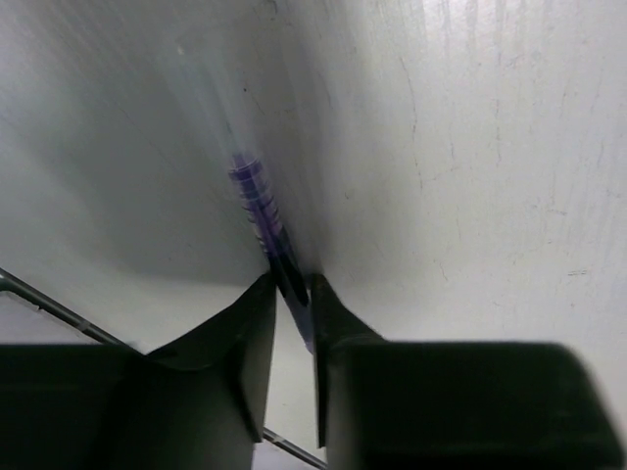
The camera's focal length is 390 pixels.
The distance between the lens and the spot at pixel (597, 316) is 16.9 centimetres.
The depth of the spot at pixel (219, 50) is 8.3 centimetres.
The photo places the spot at pixel (219, 61) at a depth of 8.5 centimetres.
Seen from the camera, the spot at pixel (582, 26) lies at a depth of 7.9 centimetres.
In this image, the depth of the spot at pixel (56, 68) is roughly 8.6 centimetres.
Between the spot at pixel (119, 225) and the spot at pixel (345, 40), the one that comes first in depth is the spot at pixel (345, 40).
The segment joining the spot at pixel (219, 50) and the spot at pixel (56, 68) has a length of 3.8 centimetres.
